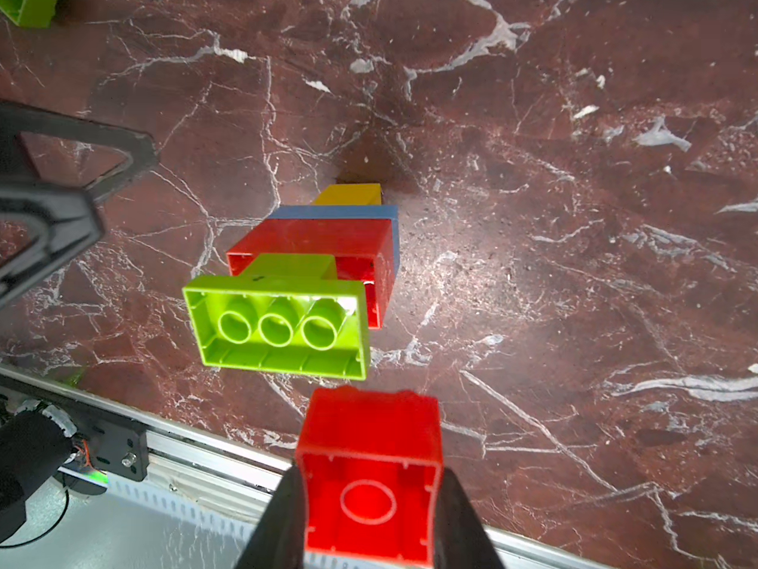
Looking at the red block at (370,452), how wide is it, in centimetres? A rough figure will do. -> 3 cm or so.
